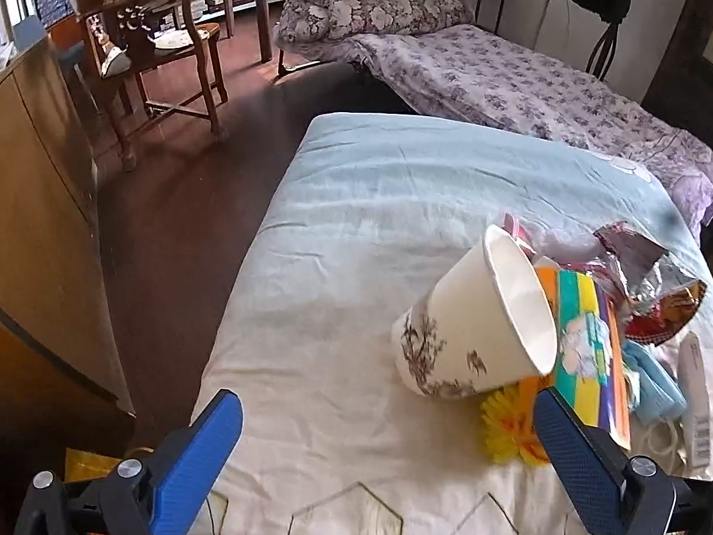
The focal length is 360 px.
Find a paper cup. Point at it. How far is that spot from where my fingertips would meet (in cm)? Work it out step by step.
Where the fingertips would meet: at (389, 383), depth ~ 13.1 cm
Paper cup: at (470, 337), depth ~ 16.3 cm
Ahead = object depth - fingertip depth = 16.3 - 13.1 = 3.2 cm
Right of the fingertips ~ 3.8 cm
Down from the fingertips ~ -1.3 cm
Straight-line distance = sqrt(ahead**2 + right**2 + down**2) = sqrt(3.2**2 + 3.8**2 + (-1.3)**2) = 5.1 cm
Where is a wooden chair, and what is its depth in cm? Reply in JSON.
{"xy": [155, 45], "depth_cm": 77.4}
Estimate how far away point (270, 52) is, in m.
1.647
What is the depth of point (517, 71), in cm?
105.3
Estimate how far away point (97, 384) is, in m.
0.507
